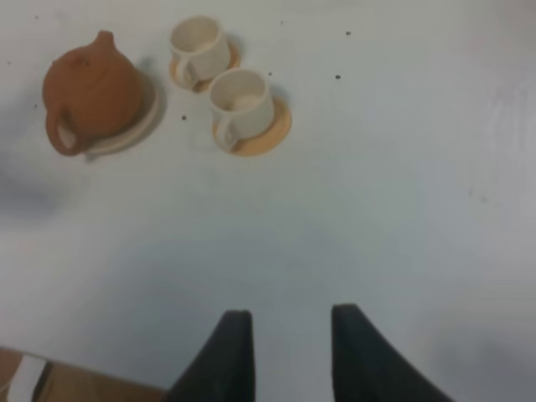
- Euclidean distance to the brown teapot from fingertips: 0.388 metres
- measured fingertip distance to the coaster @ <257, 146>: 0.356 metres
